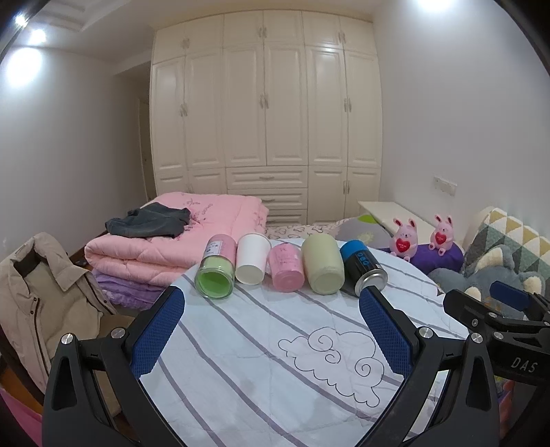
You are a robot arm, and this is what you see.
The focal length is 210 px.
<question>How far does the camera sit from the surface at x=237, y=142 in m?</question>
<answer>Approx. 1.86 meters</answer>
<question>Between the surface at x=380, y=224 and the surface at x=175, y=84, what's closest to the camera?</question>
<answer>The surface at x=380, y=224</answer>
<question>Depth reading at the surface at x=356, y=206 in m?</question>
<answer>Approx. 2.08 meters</answer>
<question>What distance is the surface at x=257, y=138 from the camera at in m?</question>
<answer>Approx. 1.85 meters</answer>
